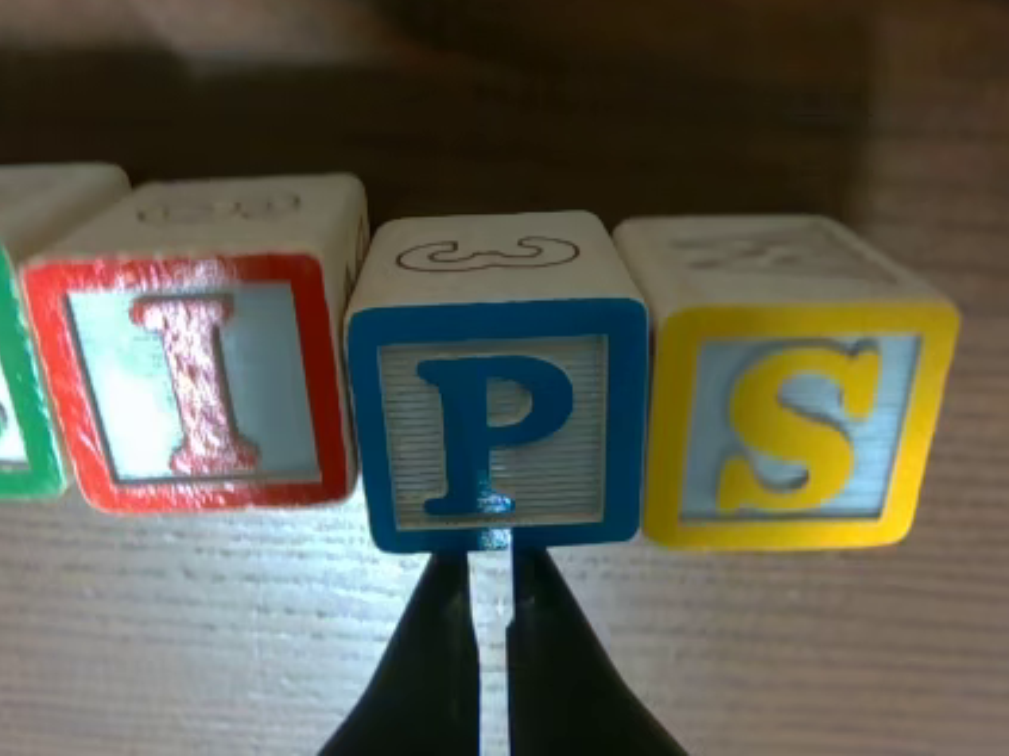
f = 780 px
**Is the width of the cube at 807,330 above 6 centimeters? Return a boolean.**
false

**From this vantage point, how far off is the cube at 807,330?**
about 76 millimeters

